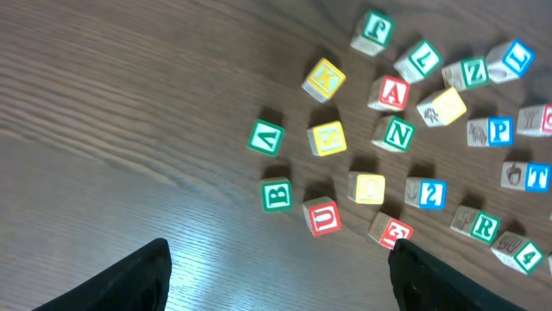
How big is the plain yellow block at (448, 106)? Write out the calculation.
Real size ~ 3.2 cm
Edge pixels: (440, 94), (457, 118)
Size in pixels = sqrt((457 - 440)**2 + (118 - 94)**2) = 29 px
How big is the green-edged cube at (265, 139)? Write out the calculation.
Real size ~ 3.0 cm
Edge pixels: (261, 152), (271, 124)
Size in pixels = sqrt((271 - 261)**2 + (152 - 124)**2) = 30 px
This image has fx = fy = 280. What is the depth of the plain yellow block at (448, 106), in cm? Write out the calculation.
Distance from the camera = focal length * real size / size in pixels = 280 * 3.2 / 29 = 30.9 cm
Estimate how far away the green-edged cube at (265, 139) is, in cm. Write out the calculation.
Distance from the camera = focal length * real size / size in pixels = 280 * 3.0 / 30 = 28.0 cm
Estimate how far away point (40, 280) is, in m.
0.29
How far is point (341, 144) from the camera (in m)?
0.29
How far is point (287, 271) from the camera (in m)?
0.32
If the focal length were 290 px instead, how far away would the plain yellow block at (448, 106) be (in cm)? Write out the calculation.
Distance from the camera = focal length * real size / size in pixels = 290 * 3.2 / 29 = 32.0 cm
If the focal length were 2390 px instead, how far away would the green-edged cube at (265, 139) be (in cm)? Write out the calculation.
Distance from the camera = focal length * real size / size in pixels = 2390 * 3.0 / 30 = 239.0 cm
